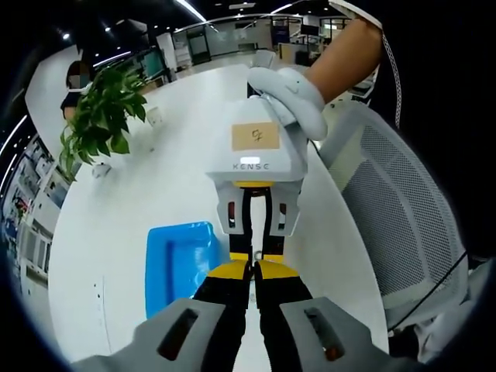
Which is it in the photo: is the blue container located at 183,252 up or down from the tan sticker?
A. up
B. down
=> B.
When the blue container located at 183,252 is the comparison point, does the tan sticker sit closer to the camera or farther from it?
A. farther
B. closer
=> B.
